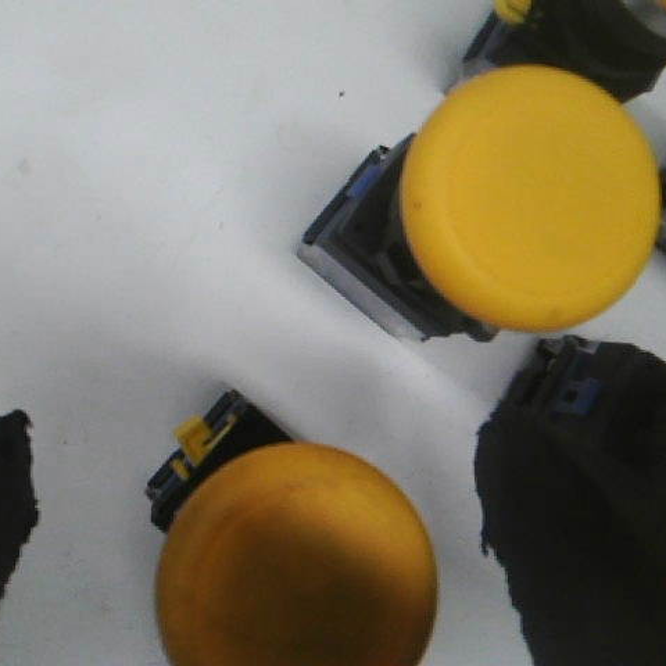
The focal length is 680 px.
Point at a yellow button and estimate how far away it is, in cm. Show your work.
Pixel: (296, 565)
Edge pixels: (161, 554), (433, 554)
Apparent size = 433 − 161 = 272 px
Actual size ≈ 3.7 cm
Distance = focal length × actual size / apparent size = 680 × 3.7 / 272 = 9.2 cm
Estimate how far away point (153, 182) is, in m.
0.166
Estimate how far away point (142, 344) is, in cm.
16.3
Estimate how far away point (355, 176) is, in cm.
15.8
